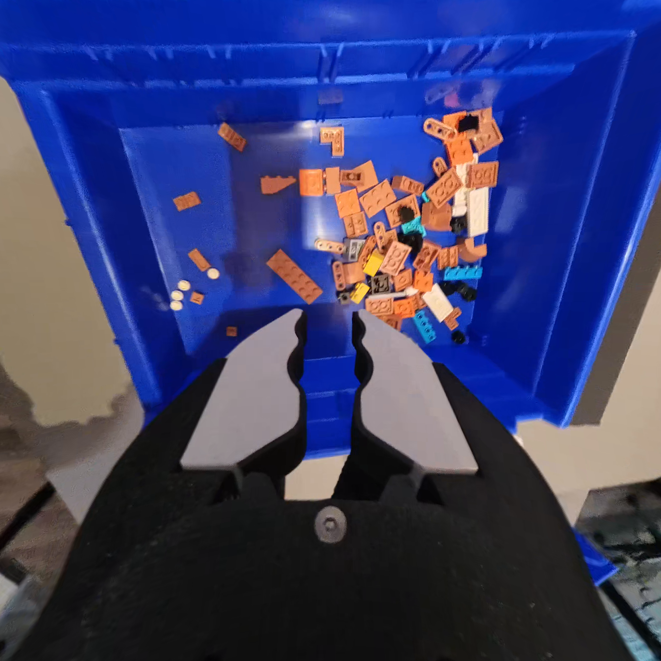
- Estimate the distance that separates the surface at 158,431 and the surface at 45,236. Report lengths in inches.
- 8.9 inches
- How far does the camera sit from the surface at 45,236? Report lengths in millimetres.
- 199 millimetres
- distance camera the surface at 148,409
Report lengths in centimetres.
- 20.6 centimetres
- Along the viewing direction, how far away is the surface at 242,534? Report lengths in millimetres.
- 48 millimetres
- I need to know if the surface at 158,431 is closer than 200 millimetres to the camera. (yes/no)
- yes
